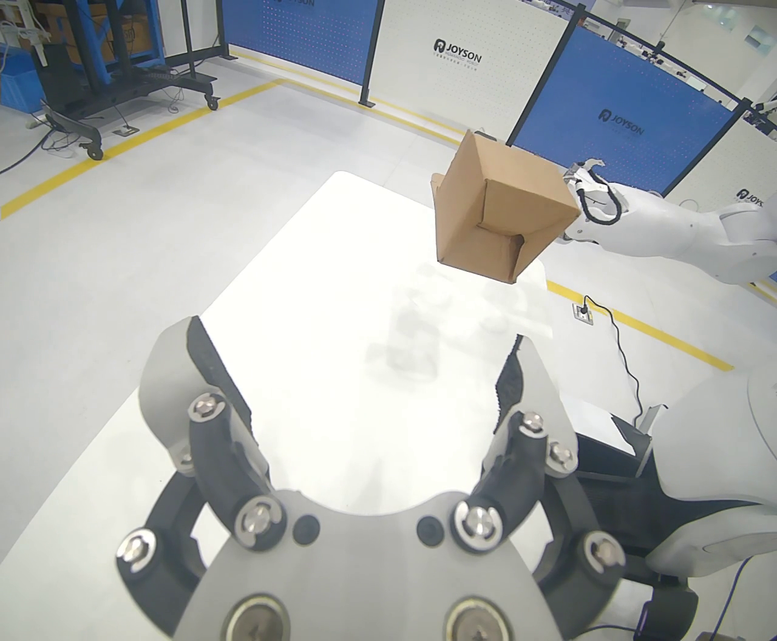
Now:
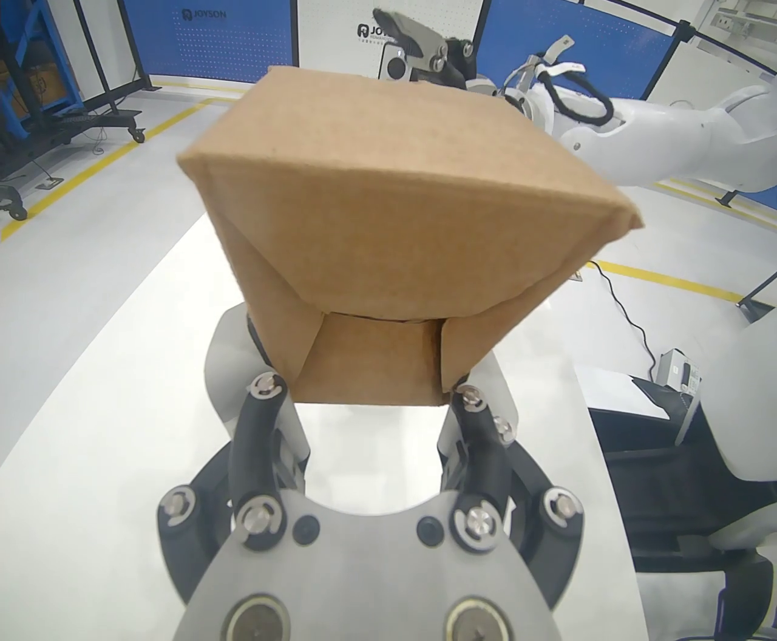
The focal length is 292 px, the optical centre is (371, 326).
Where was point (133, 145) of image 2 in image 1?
[206, 111]
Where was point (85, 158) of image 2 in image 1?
[160, 113]
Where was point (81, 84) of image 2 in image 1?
[166, 40]
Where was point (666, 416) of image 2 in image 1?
[633, 453]
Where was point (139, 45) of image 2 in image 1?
[226, 14]
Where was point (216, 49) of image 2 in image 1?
[297, 33]
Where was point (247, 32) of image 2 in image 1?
[330, 24]
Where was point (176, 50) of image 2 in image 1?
[260, 26]
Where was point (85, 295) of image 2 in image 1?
[151, 243]
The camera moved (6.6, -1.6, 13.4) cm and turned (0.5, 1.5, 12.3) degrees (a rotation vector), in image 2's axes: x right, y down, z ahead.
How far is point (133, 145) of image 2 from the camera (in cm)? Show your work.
Same point in image 1: (206, 111)
Lens distortion: too large to triangulate
Estimated depth: about 185.7 cm
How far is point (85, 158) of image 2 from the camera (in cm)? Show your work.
Same point in image 1: (160, 113)
Lens distortion: too large to triangulate
Estimated depth: about 170.7 cm
